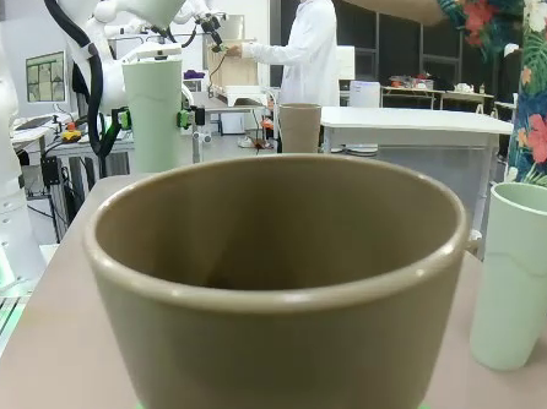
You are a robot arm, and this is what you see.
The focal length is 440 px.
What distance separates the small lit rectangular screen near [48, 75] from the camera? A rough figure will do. around 288 centimetres
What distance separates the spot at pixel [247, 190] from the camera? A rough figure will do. around 12 centimetres
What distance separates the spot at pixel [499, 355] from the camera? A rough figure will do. around 35 centimetres
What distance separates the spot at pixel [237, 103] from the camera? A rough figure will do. around 228 centimetres
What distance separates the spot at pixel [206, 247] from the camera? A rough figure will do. around 12 centimetres
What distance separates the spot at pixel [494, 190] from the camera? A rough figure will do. around 35 centimetres
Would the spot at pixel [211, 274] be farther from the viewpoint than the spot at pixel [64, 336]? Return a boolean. false
